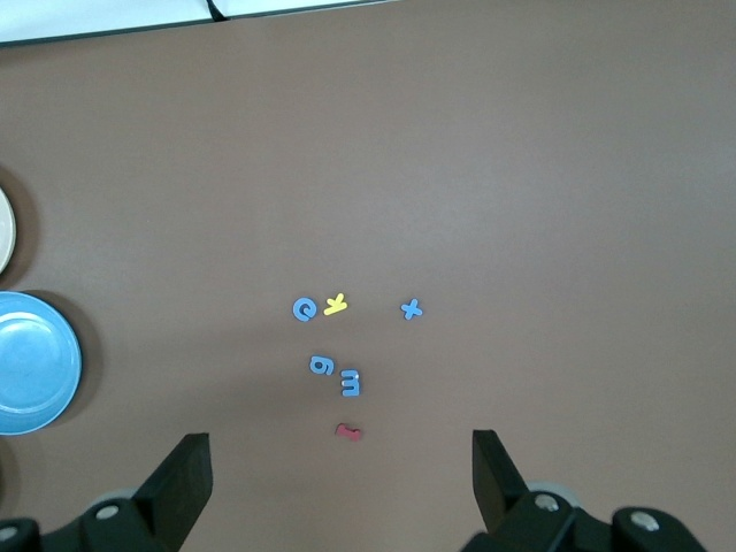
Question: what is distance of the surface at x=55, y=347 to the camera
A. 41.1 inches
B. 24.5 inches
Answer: B.

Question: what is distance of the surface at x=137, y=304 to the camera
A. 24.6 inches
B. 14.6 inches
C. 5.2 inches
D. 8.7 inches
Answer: A.

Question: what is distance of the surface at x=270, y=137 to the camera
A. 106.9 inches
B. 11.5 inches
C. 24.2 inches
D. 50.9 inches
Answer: C.

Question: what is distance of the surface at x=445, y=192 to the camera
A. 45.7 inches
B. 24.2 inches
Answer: B.

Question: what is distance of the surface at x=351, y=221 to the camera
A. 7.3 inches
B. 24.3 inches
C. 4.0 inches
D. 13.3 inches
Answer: B.

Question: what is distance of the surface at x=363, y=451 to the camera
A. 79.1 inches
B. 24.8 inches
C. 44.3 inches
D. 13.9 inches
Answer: B.

